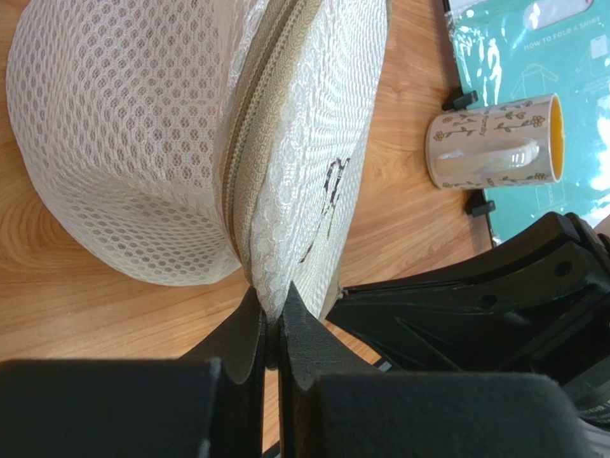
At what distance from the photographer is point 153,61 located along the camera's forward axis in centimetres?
11.8

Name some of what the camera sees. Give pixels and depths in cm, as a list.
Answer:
- closed zip (260,134): 9.3 cm

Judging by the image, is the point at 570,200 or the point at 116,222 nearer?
the point at 116,222

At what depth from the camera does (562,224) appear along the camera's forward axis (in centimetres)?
19.2

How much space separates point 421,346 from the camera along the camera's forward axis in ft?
0.704

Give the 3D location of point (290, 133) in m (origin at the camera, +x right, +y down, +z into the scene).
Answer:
(-0.004, -0.022, 0.097)

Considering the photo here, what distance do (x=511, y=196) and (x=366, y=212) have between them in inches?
11.42

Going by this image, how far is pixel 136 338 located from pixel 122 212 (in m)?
0.082

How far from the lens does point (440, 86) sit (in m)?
0.504

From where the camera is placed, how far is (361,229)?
0.362 meters

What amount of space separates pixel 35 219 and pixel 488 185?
421 mm

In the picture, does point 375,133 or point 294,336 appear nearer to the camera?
point 294,336

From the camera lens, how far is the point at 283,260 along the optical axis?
0.105m

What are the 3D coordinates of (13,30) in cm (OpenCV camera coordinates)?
(-11.7, -7.9, 15.6)

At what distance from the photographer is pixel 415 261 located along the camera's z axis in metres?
0.449

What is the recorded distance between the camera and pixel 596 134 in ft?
1.783

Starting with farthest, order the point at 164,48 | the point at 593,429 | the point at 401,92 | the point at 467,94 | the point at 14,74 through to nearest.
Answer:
the point at 467,94 → the point at 401,92 → the point at 593,429 → the point at 14,74 → the point at 164,48

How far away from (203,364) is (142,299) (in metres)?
0.183
